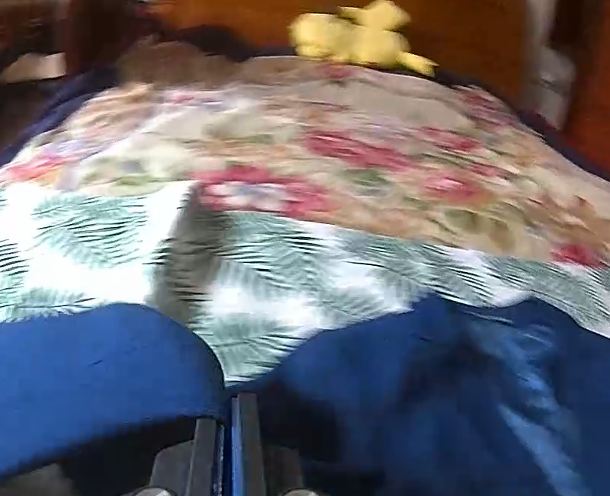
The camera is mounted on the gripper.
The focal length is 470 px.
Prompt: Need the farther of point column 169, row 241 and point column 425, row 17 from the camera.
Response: point column 425, row 17

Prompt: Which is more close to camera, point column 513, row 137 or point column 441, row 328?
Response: point column 441, row 328

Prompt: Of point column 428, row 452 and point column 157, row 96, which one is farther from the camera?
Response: point column 157, row 96

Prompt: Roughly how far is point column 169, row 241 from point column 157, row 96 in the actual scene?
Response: 70.5 cm

